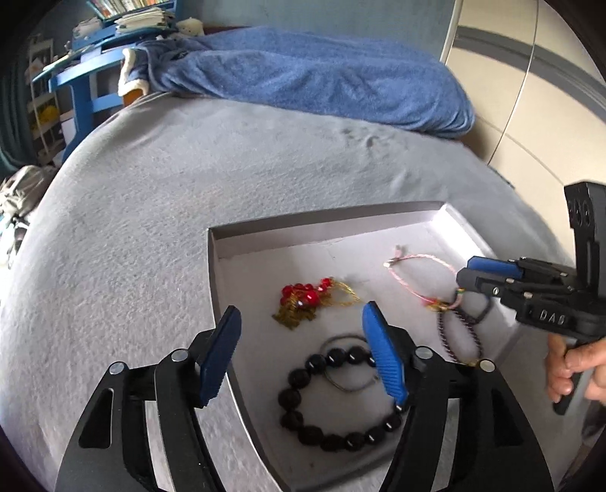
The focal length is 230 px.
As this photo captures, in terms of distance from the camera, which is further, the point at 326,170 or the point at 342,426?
the point at 326,170

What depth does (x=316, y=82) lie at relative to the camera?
625 mm

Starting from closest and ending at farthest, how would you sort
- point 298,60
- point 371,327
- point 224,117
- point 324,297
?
point 371,327, point 324,297, point 224,117, point 298,60

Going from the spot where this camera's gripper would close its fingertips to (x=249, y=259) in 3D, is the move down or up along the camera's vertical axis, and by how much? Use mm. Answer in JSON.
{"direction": "up", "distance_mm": 27}

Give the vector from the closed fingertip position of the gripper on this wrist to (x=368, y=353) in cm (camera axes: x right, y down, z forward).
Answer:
(4.6, 3.7, 1.8)

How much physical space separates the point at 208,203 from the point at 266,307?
144 mm

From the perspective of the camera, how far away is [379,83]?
26.87 inches

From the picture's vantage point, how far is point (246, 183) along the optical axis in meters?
0.283

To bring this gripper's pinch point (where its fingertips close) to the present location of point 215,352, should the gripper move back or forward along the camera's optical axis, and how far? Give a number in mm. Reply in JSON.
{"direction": "back", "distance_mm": 51}

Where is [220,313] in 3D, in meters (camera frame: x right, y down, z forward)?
(-0.052, 0.039, 0.135)

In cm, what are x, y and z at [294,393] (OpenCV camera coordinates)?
(-0.5, 8.5, 12.1)

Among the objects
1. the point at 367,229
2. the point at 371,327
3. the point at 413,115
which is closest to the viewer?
the point at 371,327

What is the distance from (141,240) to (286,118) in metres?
0.469

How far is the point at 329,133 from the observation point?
18.49 inches

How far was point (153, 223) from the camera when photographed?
0.684 ft

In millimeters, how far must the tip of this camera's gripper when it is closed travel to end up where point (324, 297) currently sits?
54

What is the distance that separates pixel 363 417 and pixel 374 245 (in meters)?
0.166

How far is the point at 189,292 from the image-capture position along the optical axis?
6.63 inches

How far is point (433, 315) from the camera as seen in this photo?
188mm

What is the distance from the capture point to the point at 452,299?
0.203m

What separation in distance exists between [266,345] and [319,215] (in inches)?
4.66

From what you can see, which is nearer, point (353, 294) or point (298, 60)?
point (353, 294)

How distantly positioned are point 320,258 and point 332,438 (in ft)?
0.493

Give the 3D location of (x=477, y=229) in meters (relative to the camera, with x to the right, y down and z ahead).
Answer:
(0.304, -0.037, 0.325)

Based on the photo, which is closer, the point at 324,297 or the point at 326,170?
the point at 324,297

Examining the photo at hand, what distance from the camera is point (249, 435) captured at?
82 millimetres

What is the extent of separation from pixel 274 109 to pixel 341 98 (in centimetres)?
25.3
